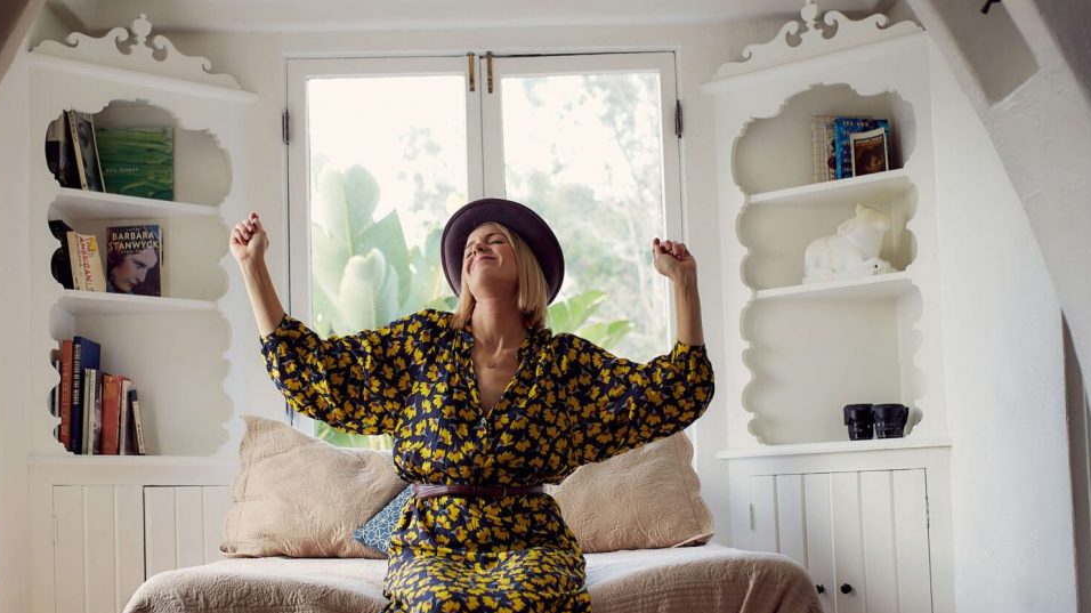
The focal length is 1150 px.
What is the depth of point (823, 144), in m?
4.000
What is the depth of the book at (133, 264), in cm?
398.2
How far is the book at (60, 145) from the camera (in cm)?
380.5
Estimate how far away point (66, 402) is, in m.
3.736
